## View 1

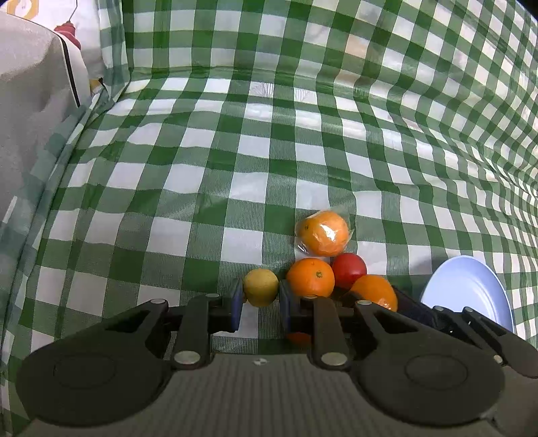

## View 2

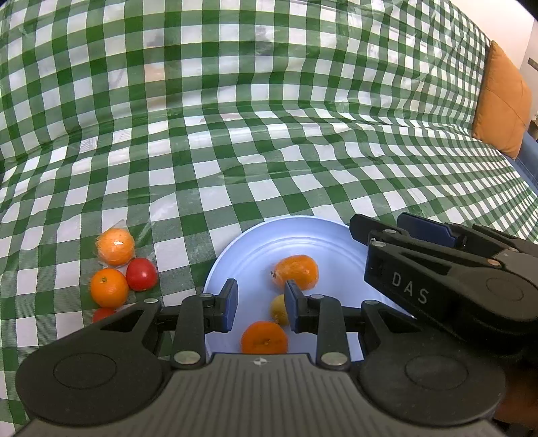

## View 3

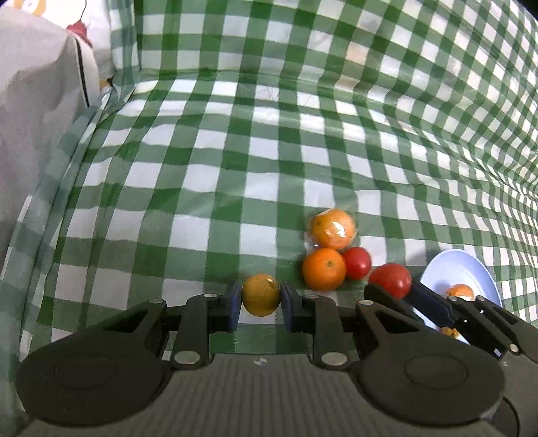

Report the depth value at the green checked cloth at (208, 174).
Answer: 240mm.
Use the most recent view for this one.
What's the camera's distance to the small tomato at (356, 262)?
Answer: 213mm.
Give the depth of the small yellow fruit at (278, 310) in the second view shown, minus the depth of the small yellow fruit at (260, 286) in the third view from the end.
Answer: 64mm.
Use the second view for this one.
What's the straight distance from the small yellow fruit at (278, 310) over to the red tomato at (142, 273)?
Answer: 126mm.
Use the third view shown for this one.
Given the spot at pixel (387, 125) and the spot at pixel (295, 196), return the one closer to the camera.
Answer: The spot at pixel (295, 196).
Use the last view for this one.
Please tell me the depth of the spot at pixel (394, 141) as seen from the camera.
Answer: 322mm.
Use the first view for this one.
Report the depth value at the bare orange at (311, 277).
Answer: 176mm.
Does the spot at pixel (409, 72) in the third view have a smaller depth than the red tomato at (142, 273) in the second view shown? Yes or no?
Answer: No.
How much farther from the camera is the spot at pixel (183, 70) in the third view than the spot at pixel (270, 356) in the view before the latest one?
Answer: 249mm.
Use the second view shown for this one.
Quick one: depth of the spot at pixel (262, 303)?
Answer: 219mm.
